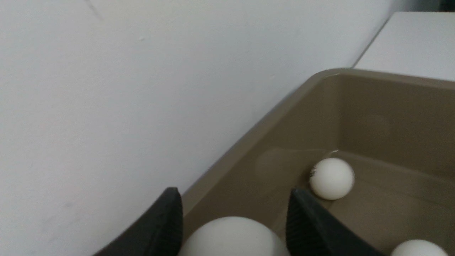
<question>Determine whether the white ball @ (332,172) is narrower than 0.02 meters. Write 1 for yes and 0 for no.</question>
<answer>0</answer>
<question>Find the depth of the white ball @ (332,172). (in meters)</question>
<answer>0.287</answer>
